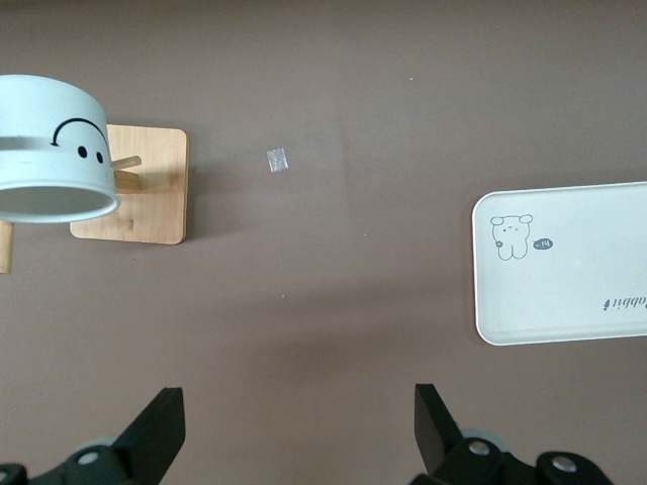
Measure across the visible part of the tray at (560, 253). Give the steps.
Actual size ≈ 22.1 cm
Opposite edges: (557, 188), (567, 340)
Size in pixels = √((567 - 557)² + (340 - 188)²) = 152 px
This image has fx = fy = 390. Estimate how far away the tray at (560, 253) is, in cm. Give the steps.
Depth = focal length · actual size / size in pixels = 390 · 22.1 / 152 = 56.7 cm
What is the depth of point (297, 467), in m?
0.588
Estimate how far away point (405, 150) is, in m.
0.549
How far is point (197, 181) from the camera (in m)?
0.556
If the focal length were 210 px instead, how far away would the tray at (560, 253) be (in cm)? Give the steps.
Depth = focal length · actual size / size in pixels = 210 · 22.1 / 152 = 30.5 cm
